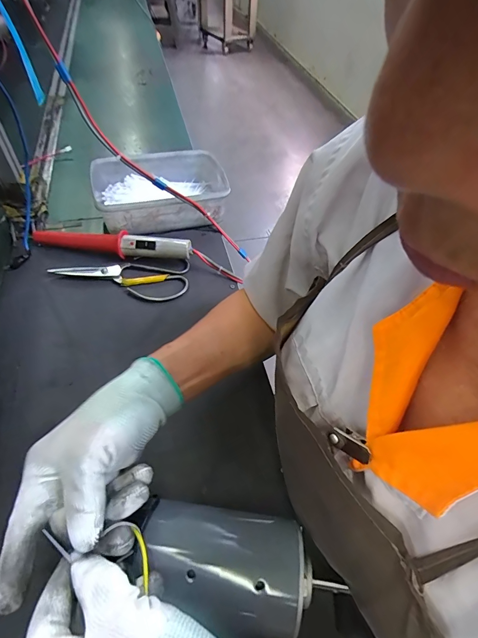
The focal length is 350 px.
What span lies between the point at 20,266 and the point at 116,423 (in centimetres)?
39.2

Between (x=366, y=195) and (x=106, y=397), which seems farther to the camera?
(x=106, y=397)

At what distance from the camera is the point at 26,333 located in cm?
46.4

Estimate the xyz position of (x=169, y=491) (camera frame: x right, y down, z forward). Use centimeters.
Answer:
(-7.2, 18.1, 36.4)

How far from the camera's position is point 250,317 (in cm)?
36.2

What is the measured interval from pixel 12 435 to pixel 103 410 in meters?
0.19

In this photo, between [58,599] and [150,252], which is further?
[150,252]

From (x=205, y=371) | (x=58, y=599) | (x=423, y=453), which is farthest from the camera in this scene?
(x=205, y=371)

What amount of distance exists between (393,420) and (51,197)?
0.70 m

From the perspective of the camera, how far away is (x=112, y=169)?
62.7 cm

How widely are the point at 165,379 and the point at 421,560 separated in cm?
20.8

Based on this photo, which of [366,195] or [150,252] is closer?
[366,195]

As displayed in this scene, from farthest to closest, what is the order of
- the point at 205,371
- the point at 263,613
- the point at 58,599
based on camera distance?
the point at 205,371
the point at 263,613
the point at 58,599

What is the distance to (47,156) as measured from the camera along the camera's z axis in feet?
2.44

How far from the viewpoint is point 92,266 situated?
0.53m

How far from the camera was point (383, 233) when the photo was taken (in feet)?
0.71

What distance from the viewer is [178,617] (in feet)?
0.64

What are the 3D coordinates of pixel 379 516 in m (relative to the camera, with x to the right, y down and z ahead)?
(0.073, 0.102, 0.179)

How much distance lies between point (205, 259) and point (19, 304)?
10.70 inches

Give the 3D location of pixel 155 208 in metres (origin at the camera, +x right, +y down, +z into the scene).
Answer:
(-0.134, -0.176, 0.556)

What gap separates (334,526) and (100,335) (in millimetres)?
368

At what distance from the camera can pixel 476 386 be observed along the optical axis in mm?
157

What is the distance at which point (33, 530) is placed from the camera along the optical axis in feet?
0.78
